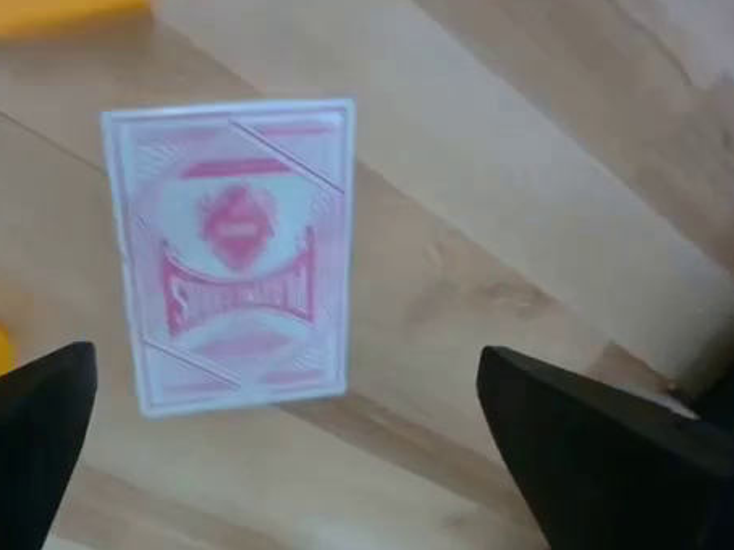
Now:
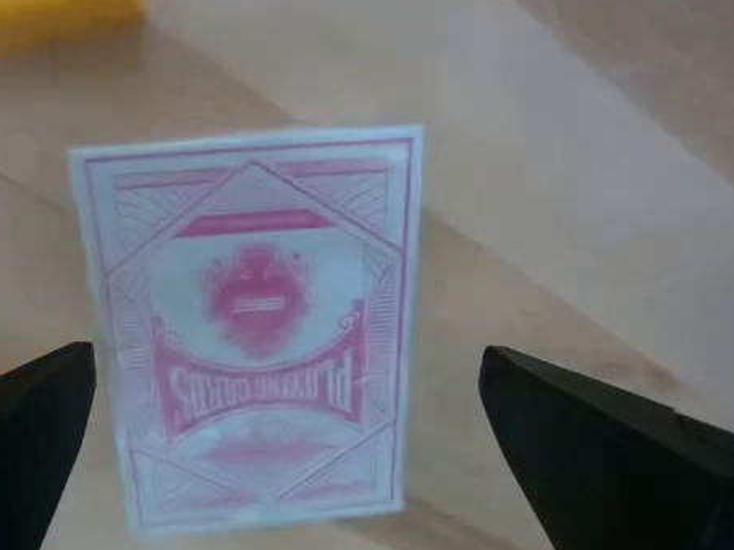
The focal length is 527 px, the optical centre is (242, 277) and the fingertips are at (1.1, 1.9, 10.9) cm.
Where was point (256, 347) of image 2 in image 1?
[236, 262]
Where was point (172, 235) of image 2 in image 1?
[175, 176]
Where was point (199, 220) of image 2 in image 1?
[195, 166]
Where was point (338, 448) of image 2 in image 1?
[297, 342]
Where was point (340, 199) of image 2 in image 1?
[296, 152]
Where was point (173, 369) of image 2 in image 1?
[175, 280]
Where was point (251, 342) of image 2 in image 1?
[232, 258]
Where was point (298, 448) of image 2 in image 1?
[267, 342]
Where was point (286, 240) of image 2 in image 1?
[258, 181]
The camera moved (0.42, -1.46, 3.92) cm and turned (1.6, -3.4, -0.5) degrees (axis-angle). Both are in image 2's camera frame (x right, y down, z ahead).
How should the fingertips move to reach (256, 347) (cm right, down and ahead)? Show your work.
Same point in image 1: (236, 262)
Lens distortion: small
With the camera's turn undone = (236, 262) rotated by (-1.6, 3.4, 0.5) degrees = (267, 277)
Parallax in y = 277 - 347 = -70 px
Pixels from centre = 277 - 277 = 0 px
Depth = (focal length × move down - pixels from centre × move ahead) / parallax = (527 × (-1.46) - 0 × 3.92) / (-70) = (-769.42 - 0) / (-70) = -769.42 / (-70) = 11.0 cm
Right of the camera = (x - centre x) × depth / focal length = (256 - 242) × 11.0 / 527 = 0.3 cm
Down from the camera = (y - centre y) × depth / focal length = (347 - 277) × 11.0 / 527 = 1.5 cm
From the fingertips = (right, down, depth) - fingertips = (0.3, 1.5, 11.0) - (1.1, 1.9, 10.9) = (-0.8, -0.4, 0.1) cm
Between the fingers? yes
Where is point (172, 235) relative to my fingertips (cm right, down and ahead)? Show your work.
Same point in image 1: (175, 176)
Lens distortion: small
With the camera's turn undone = (175, 176) rotated by (-1.6, 3.4, 0.5) degrees = (208, 191)
Parallax in y = 191 - 235 = -44 px
Pixels from centre = 191 - 277 = -86 px
Depth = (focal length × move down - pixels from centre × move ahead) / parallax = (527 × (-1.46) - (-86) × 3.92) / (-44) = (-769.42 - (-337.12)) / (-44) = -432.3 / (-44) = 9.8 cm
Right of the camera = (x - centre x) × depth / focal length = (172 - 242) × 9.8 / 527 = -1.3 cm
Down from the camera = (y - centre y) × depth / focal length = (235 - 277) × 9.8 / 527 = -0.8 cm
From the fingertips = (right, down, depth) - fingertips = (-1.3, -0.8, 9.8) - (1.1, 1.9, 10.9) = (-2.4, -2.7, -1.1) cm
Between the fingers? no
